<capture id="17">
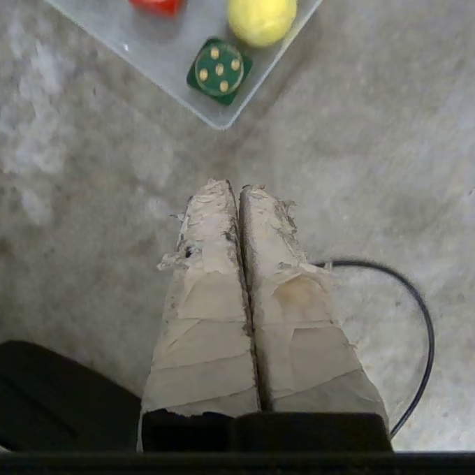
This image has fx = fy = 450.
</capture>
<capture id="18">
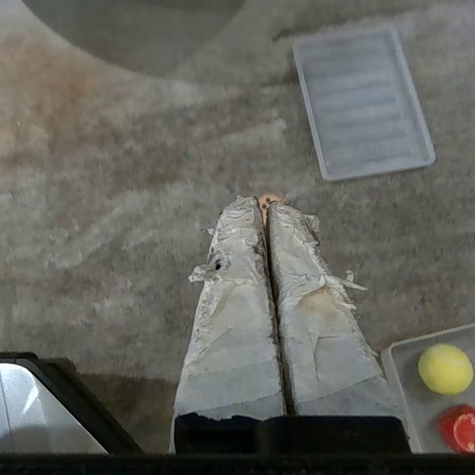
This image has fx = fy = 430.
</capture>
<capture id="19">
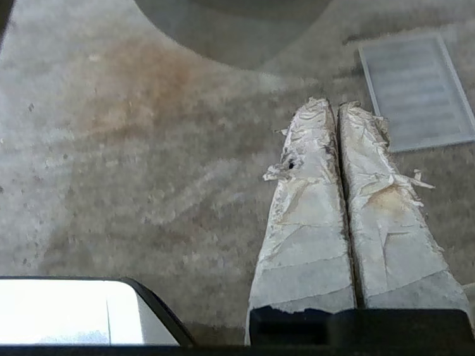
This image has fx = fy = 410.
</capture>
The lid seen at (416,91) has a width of 7 inches.
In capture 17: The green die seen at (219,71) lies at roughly 16 inches from the camera.
